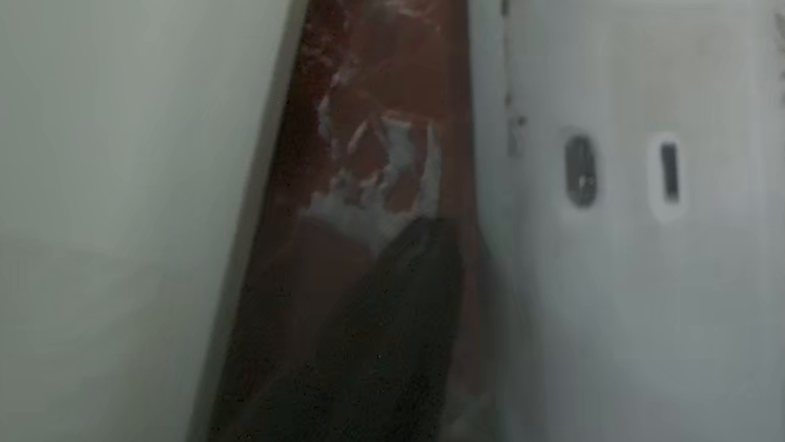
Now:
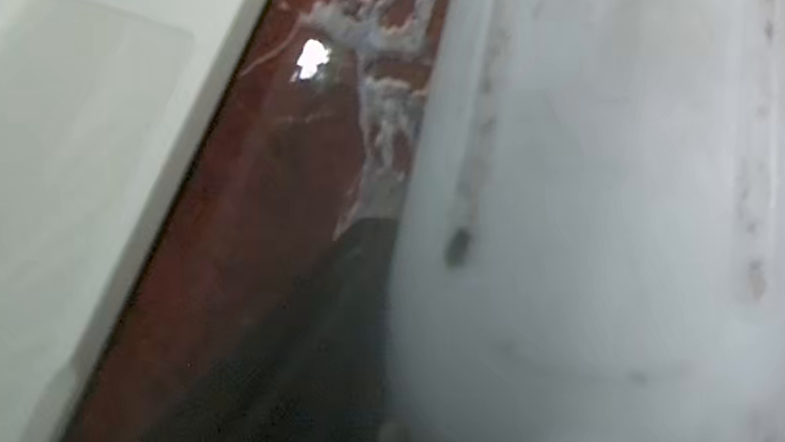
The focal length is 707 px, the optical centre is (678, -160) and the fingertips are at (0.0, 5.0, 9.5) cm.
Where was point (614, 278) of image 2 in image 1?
out of view
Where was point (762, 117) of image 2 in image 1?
out of view
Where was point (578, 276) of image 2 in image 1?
out of view
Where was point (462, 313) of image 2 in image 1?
out of view
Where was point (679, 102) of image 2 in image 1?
[715, 332]
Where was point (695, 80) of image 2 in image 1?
[728, 308]
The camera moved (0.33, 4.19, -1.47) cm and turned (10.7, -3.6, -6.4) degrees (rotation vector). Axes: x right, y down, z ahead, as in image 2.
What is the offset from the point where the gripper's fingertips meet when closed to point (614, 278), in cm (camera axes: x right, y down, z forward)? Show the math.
In image 1: out of view, so can't triangulate
Depth by eye ~ 7.8 cm
Right of the camera ~ -0.7 cm
Down from the camera ~ 4.5 cm
From the fingertips = (right, down, depth) - fingertips = (-0.7, 4.5, 7.8) - (0.0, 5.0, 9.5) = (-0.7, -0.5, -1.7) cm
If I closed now, would that point be between the fingertips? maybe
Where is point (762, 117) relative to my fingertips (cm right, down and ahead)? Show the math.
In image 1: out of view, so can't triangulate
Depth by eye ~ 8.6 cm
Right of the camera ~ 1.0 cm
Down from the camera ~ 3.1 cm
From the fingertips = (right, down, depth) - fingertips = (1.0, 3.1, 8.6) - (0.0, 5.0, 9.5) = (1.0, -1.9, -0.9) cm
If I closed now, would that point be between the fingertips? no
